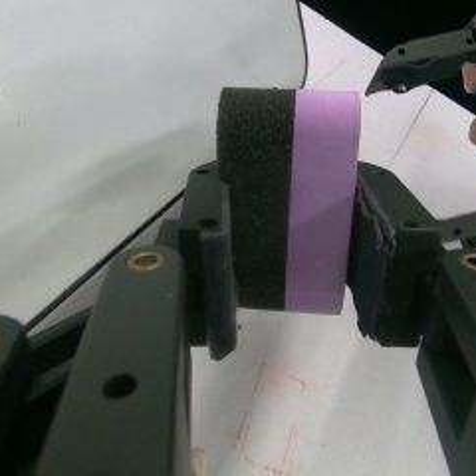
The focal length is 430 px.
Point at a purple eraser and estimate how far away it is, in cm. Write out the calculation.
Pixel: (326, 141)
Endpoints: (314, 312), (329, 92)
Apparent span = sqrt((329 - 314)^2 + (312 - 92)^2) = 221 px
Actual span: about 5.4 cm
Distance from the camera = focal length * actual span / apparent span = 430 * 5.4 / 221 = 10.5 cm
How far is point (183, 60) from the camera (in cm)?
20.6
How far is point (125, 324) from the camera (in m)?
0.06
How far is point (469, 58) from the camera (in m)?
0.18
